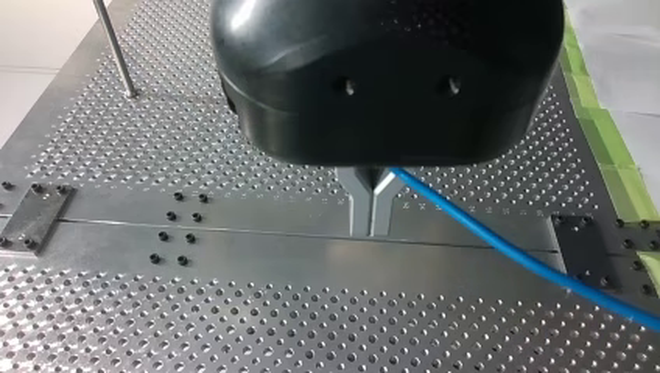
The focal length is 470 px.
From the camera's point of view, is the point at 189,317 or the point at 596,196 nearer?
the point at 189,317

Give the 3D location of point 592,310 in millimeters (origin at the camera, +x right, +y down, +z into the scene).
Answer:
(264, 112, 488)

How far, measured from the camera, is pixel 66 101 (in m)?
0.689

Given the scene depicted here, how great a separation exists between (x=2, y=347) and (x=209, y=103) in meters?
0.398

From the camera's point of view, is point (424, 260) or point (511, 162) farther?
point (511, 162)

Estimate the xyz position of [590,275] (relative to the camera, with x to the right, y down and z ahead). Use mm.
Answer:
(274, 80, 510)

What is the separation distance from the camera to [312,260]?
52.1 cm

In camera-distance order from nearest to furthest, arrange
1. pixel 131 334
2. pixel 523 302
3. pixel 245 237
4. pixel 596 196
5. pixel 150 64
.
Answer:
pixel 131 334 < pixel 523 302 < pixel 245 237 < pixel 596 196 < pixel 150 64

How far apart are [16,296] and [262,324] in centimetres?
25.5

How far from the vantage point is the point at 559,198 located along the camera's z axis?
23.08 inches

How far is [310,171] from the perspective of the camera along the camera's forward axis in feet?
1.995

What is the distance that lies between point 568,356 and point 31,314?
52.9 cm

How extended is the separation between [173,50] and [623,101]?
71.2 cm

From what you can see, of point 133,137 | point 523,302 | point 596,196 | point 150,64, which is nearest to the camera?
point 523,302

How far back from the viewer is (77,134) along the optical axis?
0.644 meters

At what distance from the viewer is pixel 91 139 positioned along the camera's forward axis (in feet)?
2.094

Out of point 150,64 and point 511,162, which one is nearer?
point 511,162

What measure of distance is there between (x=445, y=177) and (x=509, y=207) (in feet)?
0.279

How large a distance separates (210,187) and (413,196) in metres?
0.251

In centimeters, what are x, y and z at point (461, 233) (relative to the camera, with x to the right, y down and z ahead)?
(14.6, 3.8, 54.8)

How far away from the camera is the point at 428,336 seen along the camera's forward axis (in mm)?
465

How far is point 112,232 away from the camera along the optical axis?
0.540 m

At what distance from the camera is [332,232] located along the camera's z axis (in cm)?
54.5
